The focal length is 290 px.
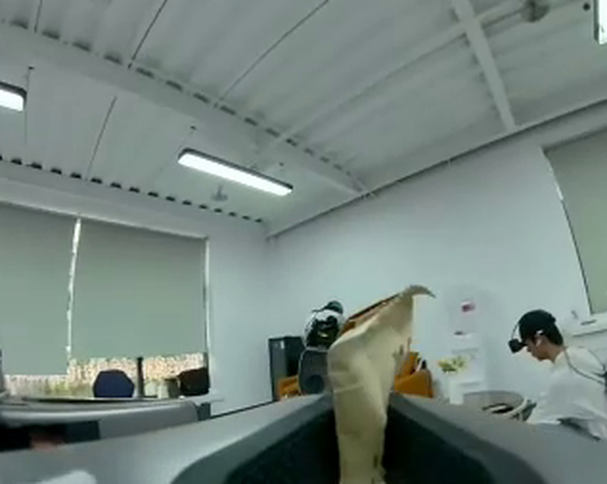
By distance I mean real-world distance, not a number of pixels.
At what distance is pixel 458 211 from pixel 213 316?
3228 mm

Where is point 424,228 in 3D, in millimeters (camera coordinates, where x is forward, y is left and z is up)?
(2805, -1244, 147)

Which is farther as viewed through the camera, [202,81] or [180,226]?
[180,226]

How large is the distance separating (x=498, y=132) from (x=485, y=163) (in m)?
0.34

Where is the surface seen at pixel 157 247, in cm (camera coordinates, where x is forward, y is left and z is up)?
(359.7, 184.9, -6.4)

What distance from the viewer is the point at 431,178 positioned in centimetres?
283.3

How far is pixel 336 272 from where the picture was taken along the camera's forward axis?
11.672 ft

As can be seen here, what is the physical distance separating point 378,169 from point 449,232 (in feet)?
3.63

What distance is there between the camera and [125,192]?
326.9 cm

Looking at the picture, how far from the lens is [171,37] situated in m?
1.55

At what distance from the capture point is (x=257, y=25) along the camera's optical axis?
153.3 cm

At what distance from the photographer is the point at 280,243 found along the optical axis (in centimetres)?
441.9

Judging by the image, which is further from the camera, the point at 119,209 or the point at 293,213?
the point at 293,213

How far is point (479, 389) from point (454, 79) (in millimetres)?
2523

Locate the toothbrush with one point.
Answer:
[368, 375]

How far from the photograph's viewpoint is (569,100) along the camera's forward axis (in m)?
1.72

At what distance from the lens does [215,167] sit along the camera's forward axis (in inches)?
92.50

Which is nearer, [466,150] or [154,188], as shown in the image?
[466,150]
